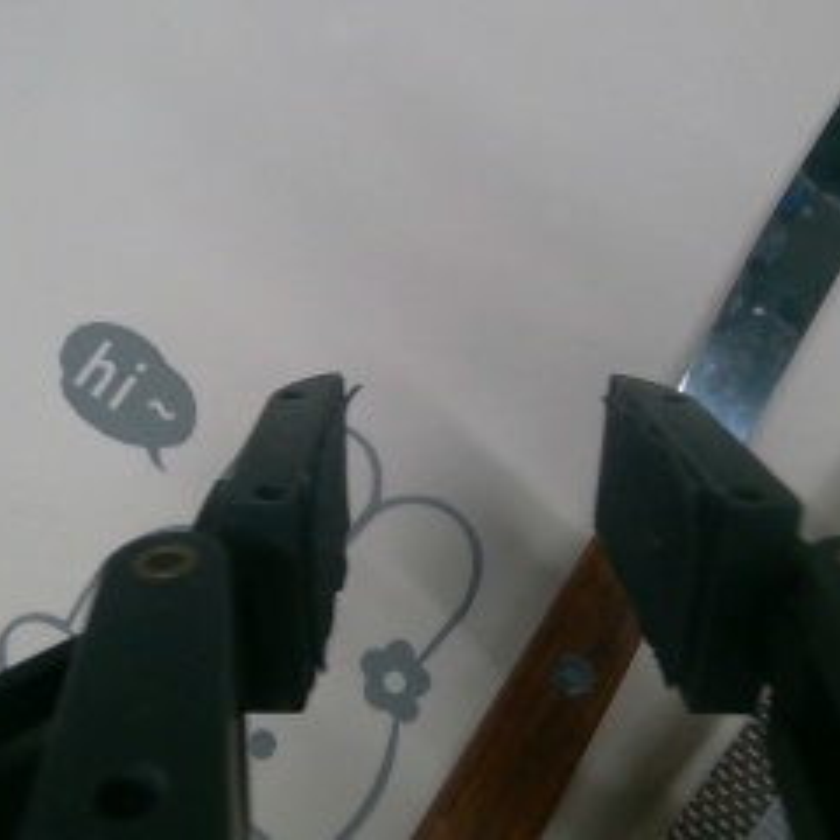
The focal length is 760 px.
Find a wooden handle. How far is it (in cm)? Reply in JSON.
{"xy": [502, 792], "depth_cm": 10.7}
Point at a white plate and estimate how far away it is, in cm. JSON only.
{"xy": [428, 197], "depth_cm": 14.7}
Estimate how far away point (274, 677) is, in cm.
7.7
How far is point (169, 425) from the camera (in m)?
0.14
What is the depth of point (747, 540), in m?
0.07
